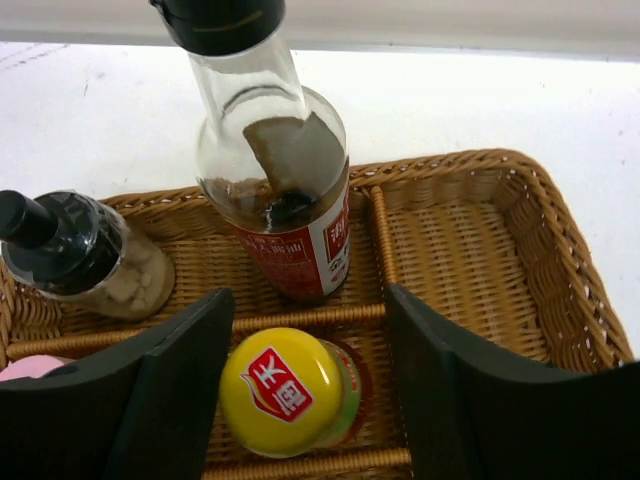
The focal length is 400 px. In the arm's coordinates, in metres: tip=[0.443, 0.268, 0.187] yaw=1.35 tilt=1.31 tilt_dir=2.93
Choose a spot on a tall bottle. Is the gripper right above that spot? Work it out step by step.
Tall bottle: pixel (285, 191)
Going straight down, the gripper lands at: (331, 359)
Error right in the image: about -0.005 m
Error up in the image: about 0.034 m
Image right, in the arm's axes = (cos(yaw), sin(yaw)) = (cos(1.35), sin(1.35)) = (0.219, 0.976)
Image up, in the arm's axes = (-sin(yaw), cos(yaw)) = (-0.976, 0.219)
Move = error right * image right + error up * image up = -0.005 * (0.219, 0.976) + 0.034 * (-0.976, 0.219) = (-0.034, 0.003) m
Target = tip + move = (0.443, 0.268) + (-0.034, 0.003) = (0.409, 0.271) m
Distance to move = sqrt((-0.034)^2 + 0.003^2) = 0.034 m
Lined up (within 0.02 m)? 0.034 >= 0.02, so no
